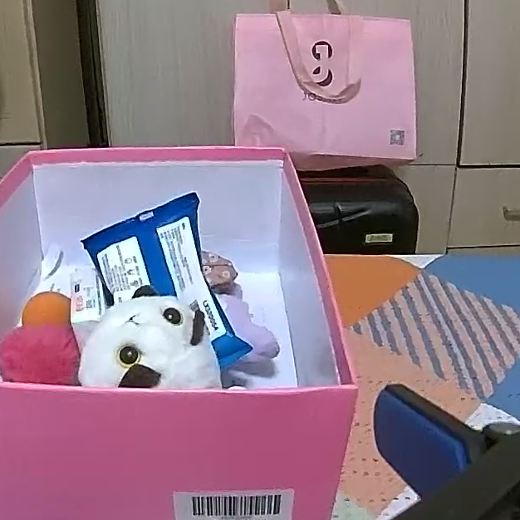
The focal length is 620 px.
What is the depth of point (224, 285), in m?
0.417
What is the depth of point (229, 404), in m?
0.217
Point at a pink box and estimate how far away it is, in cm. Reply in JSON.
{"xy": [90, 473], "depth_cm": 23.9}
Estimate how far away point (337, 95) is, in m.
1.002
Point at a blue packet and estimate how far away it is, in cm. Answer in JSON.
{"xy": [150, 247], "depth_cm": 40.6}
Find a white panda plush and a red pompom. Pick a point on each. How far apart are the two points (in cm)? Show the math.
White panda plush: at (150, 341), depth ≈ 28.4 cm
Red pompom: at (35, 353), depth ≈ 36.7 cm
Gap in the image plane ≈ 7.6 cm
Depth gap = 36.7 − 28.4 = 8.3 cm
Total distance = √(gap in the image plane² + depth gap²) = √(7.6² + 8.3²) = 11.3 cm
